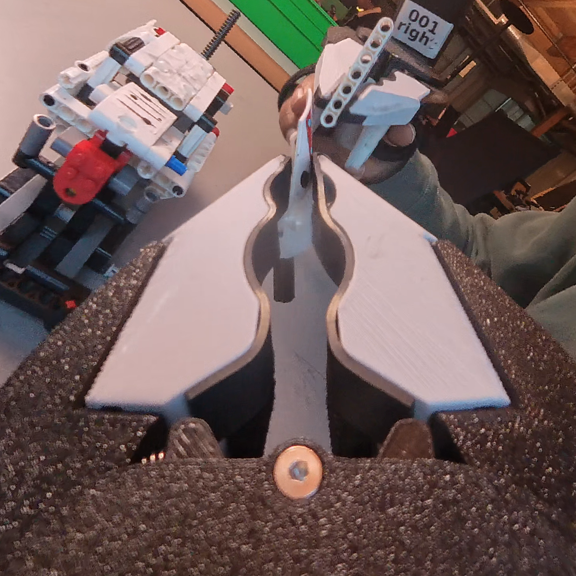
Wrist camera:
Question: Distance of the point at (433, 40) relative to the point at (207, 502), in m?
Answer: 0.323 meters

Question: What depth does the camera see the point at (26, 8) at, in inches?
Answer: 11.6 inches

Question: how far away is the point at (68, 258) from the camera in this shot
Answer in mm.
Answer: 185 millimeters

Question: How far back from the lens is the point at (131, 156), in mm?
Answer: 173 millimeters

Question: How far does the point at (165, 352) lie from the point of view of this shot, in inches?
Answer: 3.0 inches

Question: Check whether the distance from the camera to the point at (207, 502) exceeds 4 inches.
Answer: nope

